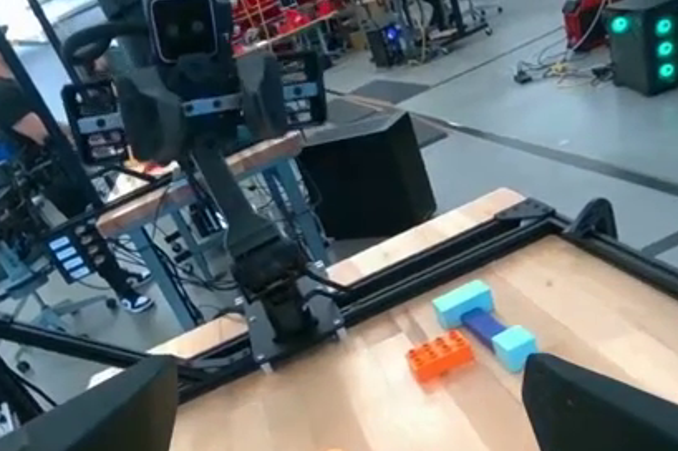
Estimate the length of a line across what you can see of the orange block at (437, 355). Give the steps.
Actual span ~ 6.6 cm
Opposite edges: (410, 368), (467, 343)
Apparent span = sqrt((467 - 410)**2 + (368 - 343)**2) = 62 px
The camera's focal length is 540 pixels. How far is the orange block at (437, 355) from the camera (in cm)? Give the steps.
Depth = focal length * actual span / apparent span = 540 * 6.6 / 62 = 57.5 cm
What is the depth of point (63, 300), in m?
3.41
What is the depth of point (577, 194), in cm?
248.7
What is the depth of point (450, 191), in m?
3.07
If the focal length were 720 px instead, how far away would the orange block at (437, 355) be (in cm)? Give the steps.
Depth = focal length * actual span / apparent span = 720 * 6.6 / 62 = 76.6 cm
